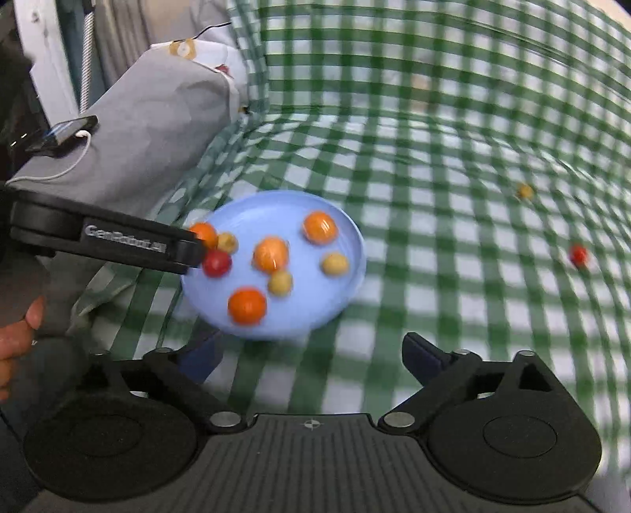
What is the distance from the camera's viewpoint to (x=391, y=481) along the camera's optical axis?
0.127 feet

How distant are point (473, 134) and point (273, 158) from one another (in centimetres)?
40.1

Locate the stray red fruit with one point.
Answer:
(579, 255)

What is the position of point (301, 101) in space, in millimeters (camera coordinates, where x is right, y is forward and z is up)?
(-27, 549, 339)

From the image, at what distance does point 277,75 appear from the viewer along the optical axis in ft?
1.716

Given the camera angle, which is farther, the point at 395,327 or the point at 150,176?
the point at 150,176

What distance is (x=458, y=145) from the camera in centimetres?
46.5

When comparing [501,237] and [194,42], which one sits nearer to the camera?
[501,237]

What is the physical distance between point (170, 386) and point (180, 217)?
0.336 meters

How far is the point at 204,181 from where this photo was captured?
0.406 metres

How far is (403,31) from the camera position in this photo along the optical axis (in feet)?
1.346

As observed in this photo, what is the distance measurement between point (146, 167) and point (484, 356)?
465 millimetres

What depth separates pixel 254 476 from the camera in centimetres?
4.0

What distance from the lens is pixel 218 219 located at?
34.8cm

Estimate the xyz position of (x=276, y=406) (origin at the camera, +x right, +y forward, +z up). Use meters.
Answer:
(-0.032, 0.225, -0.121)

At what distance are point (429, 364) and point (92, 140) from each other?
410 millimetres

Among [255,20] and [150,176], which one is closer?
[150,176]

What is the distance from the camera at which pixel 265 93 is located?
531 millimetres
